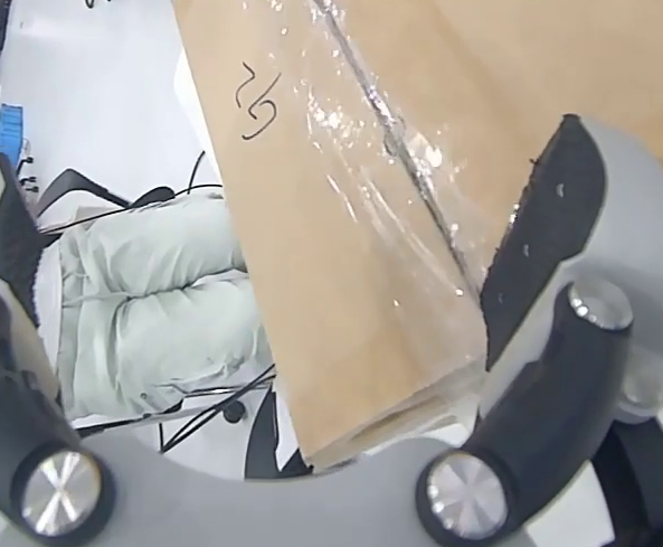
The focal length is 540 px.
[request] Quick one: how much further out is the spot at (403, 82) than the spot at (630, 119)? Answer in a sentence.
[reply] Relative to the camera, the spot at (403, 82) is deeper than the spot at (630, 119) by 4.4 cm.
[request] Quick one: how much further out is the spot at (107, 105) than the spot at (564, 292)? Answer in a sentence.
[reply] Relative to the camera, the spot at (107, 105) is deeper than the spot at (564, 292) by 269.3 cm.
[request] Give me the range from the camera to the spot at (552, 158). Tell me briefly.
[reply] The spot at (552, 158) sits 9.5 cm from the camera.
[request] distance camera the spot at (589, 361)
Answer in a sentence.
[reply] The camera sees the spot at (589, 361) at a depth of 7.6 cm.
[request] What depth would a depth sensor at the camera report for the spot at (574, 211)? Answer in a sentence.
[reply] The spot at (574, 211) appears at a camera distance of 8.8 cm.
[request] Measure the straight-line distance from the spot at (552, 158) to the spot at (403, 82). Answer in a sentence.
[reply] The straight-line distance between the spot at (552, 158) and the spot at (403, 82) is 7.7 cm.
